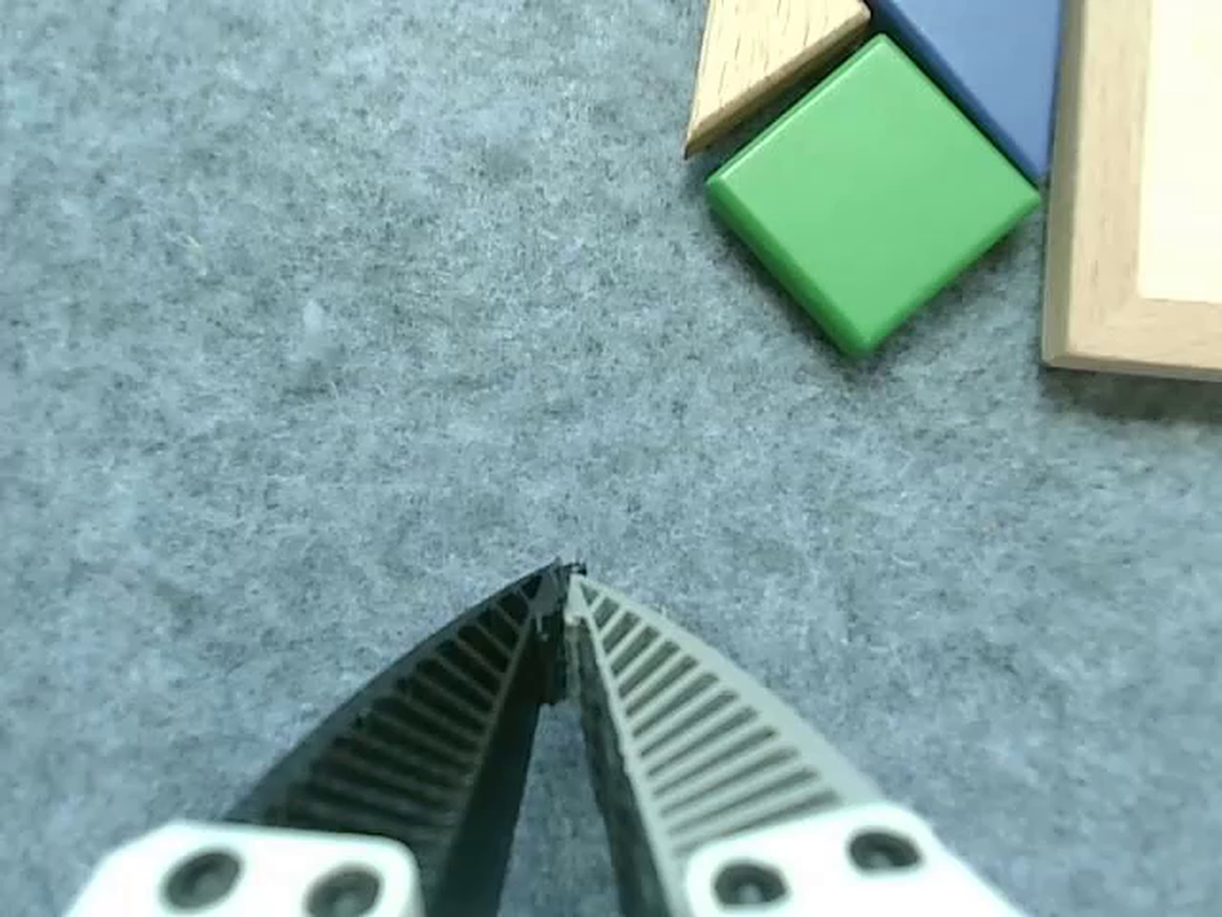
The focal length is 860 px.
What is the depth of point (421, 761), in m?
0.088
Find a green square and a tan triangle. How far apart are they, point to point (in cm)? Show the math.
Green square: pixel (871, 191), depth ≈ 12.7 cm
Tan triangle: pixel (760, 42), depth ≈ 13.0 cm
Offset in the image plane ≈ 2.8 cm
Depth offset = 13.0 - 12.7 = 0.3 cm
Distance = √(offset in the image plane² + depth offset²) = √(2.8² + 0.3²) = 2.8 cm
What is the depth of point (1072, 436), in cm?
13.1
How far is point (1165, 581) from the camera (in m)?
0.129
